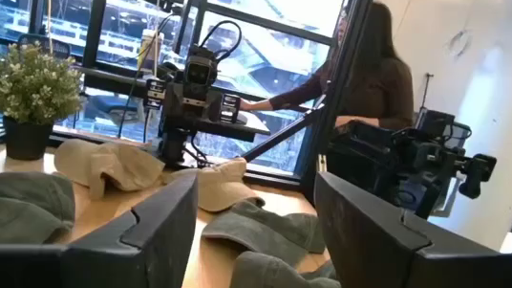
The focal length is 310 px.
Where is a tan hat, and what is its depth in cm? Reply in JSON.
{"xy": [115, 163], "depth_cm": 56.1}
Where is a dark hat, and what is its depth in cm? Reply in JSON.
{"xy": [267, 281], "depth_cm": 35.5}
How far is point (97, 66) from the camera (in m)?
1.238
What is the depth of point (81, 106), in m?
0.636
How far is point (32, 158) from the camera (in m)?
0.630
